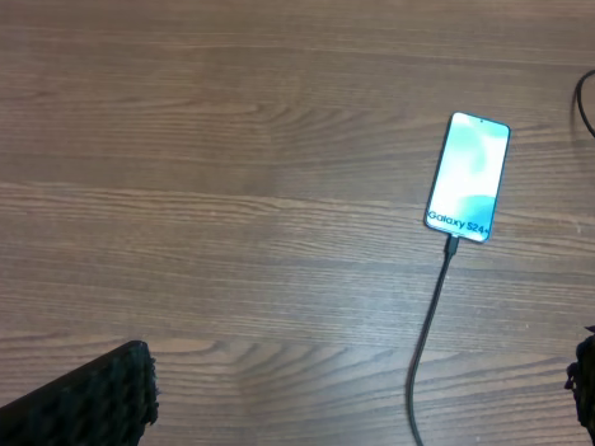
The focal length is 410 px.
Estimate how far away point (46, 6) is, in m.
0.545
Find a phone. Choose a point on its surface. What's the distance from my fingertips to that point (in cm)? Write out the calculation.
Where the fingertips would meet: pixel (349, 364), depth ≈ 9.5 cm
Phone: pixel (460, 210), depth ≈ 47.6 cm
Forward = object depth − fingertip depth = 47.6 − 9.5 = 38.1 cm
Right of the fingertips ≈ 12.5 cm
Down from the fingertips ≈ -4.3 cm
Total distance = √(forward² + right² + down²) = √(38.1² + 12.5² + (-4.3)²) = 40.3 cm
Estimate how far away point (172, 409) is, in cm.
40.3
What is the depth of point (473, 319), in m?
0.446
